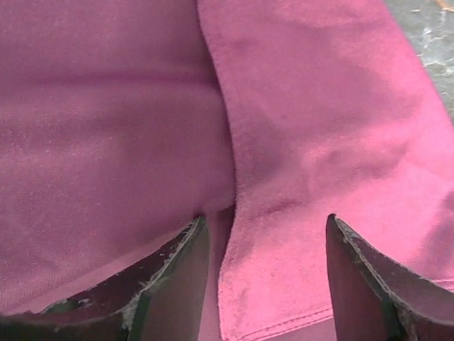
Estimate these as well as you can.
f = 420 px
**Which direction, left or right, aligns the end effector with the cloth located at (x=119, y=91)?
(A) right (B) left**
(B) left

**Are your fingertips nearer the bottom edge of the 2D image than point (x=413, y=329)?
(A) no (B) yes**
(A) no

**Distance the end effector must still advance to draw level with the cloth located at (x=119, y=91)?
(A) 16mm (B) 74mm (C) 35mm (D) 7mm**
(C) 35mm

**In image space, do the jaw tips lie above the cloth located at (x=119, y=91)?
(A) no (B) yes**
(A) no

